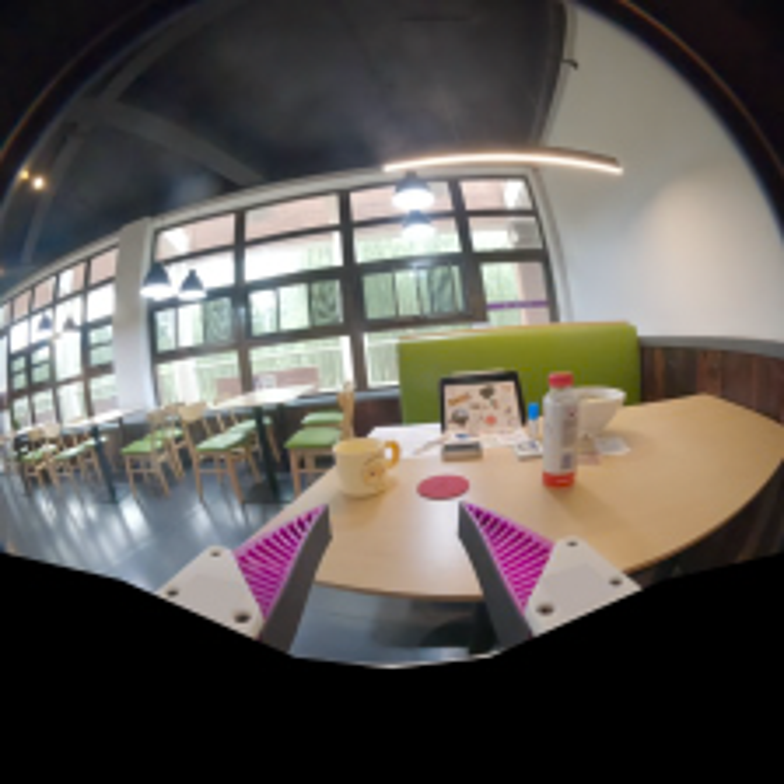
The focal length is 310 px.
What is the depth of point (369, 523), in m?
0.409
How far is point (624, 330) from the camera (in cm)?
116.3
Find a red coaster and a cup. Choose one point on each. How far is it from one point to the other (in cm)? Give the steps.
Red coaster: at (446, 484), depth ≈ 50.7 cm
Cup: at (362, 463), depth ≈ 47.4 cm
Offset across the image ≈ 14.8 cm
Depth offset = 50.7 − 47.4 = 3.3 cm
Straight-line distance = √(offset across the image² + depth offset²) = √(14.8² + 3.3²) = 15.2 cm
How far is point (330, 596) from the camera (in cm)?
111.0
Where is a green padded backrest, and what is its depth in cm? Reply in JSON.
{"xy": [596, 355], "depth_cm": 121.2}
